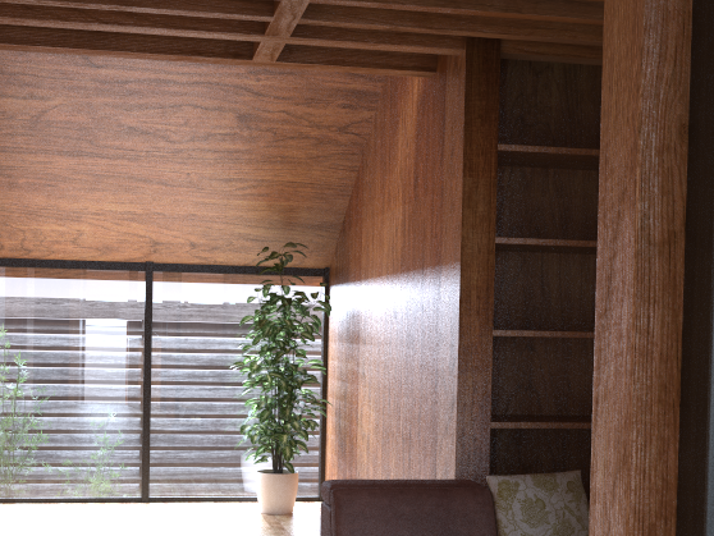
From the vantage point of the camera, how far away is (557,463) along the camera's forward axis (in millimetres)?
5114

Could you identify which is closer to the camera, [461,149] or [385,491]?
[385,491]

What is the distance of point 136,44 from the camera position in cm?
485

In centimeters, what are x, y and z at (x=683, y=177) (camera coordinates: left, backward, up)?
(-34, -121, 9)

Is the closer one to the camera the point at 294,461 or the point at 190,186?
the point at 190,186

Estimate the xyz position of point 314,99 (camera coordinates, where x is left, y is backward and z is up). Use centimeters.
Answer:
(23, -620, 90)

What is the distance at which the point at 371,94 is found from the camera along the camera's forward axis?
20.4 feet

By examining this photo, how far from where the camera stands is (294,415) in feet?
23.6

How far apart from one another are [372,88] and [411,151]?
31.6 inches

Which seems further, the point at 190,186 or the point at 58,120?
the point at 190,186

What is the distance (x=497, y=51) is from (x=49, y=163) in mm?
2898

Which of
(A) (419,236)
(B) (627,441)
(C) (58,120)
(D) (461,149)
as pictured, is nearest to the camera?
(B) (627,441)

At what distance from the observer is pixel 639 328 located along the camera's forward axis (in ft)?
3.91

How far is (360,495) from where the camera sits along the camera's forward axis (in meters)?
4.16

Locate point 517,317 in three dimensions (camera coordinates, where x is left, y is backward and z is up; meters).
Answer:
(-0.72, -5.11, -0.23)

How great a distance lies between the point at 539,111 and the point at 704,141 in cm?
406

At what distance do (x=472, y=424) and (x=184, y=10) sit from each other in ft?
6.42

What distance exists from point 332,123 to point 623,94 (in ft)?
17.0

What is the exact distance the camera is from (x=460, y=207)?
467cm

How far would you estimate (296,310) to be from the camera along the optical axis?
7.30m

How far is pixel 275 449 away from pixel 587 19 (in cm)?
368

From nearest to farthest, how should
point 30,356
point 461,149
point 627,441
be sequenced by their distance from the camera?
point 627,441, point 461,149, point 30,356

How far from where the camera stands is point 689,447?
1.17 metres
